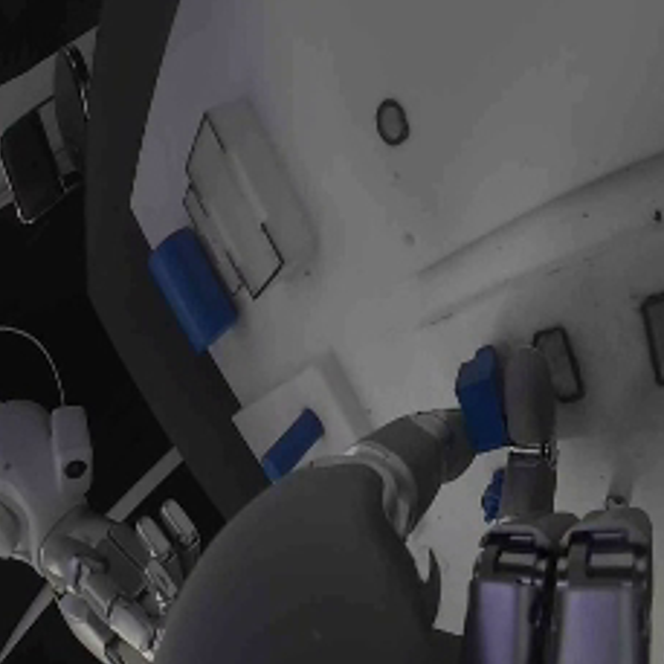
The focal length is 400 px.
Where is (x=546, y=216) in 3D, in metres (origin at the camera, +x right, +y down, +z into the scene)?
(0.063, -0.032, 0.109)

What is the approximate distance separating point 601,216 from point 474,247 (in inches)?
1.78

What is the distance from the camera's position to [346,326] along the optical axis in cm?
19.9

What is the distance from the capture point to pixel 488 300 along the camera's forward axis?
0.127 metres

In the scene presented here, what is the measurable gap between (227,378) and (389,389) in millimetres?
181

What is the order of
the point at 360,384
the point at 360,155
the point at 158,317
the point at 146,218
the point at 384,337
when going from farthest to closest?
the point at 158,317
the point at 146,218
the point at 360,384
the point at 384,337
the point at 360,155

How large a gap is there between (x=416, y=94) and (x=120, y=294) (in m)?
0.473

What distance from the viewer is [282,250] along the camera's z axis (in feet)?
0.585

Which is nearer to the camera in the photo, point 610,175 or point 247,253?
point 610,175

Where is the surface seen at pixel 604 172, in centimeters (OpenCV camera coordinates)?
(6.6, -3.8, 8.5)

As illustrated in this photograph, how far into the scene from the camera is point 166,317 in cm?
39.8

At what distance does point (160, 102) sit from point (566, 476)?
0.284 metres

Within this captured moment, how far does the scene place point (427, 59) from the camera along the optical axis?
0.110 m

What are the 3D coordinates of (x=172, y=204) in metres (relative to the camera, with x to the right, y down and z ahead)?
(-0.112, -0.074, 0.275)

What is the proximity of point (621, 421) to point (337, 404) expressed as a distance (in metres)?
0.143

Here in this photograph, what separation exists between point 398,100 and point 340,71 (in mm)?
26

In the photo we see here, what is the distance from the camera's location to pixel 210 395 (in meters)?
0.407

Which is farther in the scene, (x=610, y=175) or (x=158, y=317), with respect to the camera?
(x=158, y=317)

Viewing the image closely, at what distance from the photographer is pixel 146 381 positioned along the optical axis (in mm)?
585

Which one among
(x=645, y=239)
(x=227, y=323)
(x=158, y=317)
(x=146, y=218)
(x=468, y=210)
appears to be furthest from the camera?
(x=158, y=317)

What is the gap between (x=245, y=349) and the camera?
0.290 m

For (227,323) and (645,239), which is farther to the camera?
(227,323)

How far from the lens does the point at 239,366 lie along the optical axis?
1.015 ft
